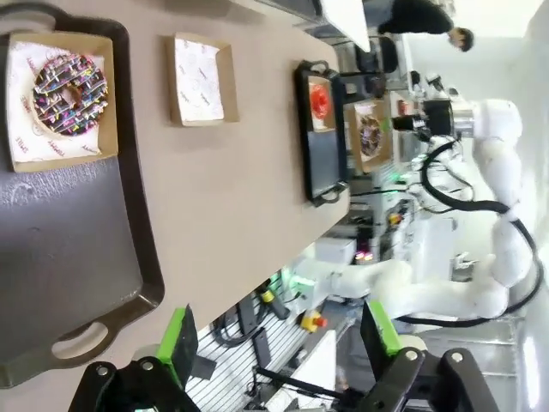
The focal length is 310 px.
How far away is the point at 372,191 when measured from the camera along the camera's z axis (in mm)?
2360

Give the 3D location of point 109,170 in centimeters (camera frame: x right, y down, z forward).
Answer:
(-20.8, -5.0, 35.2)

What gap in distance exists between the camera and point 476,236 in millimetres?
3416

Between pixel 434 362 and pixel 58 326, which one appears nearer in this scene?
pixel 434 362

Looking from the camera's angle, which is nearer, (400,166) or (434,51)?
(400,166)

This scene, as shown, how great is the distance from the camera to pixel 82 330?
0.32m

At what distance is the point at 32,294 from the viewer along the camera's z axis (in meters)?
0.27

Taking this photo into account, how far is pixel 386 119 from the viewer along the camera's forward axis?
658 mm

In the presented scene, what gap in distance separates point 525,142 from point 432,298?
14.137ft

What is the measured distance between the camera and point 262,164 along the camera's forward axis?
0.64m

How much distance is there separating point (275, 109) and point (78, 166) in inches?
18.13

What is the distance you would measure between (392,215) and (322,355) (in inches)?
64.62

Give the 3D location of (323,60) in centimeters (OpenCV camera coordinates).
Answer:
(14.8, -44.6, 84.6)

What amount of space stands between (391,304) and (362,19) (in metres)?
1.38

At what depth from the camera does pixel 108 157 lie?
34.8 centimetres

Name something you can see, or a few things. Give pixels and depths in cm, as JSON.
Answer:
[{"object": "brown tray", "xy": [69, 249], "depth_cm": 31.0}, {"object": "sprinkled donut", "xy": [69, 86], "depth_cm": 25.5}, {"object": "empty lined box", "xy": [199, 79], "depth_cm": 47.2}]

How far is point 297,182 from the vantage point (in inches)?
30.12
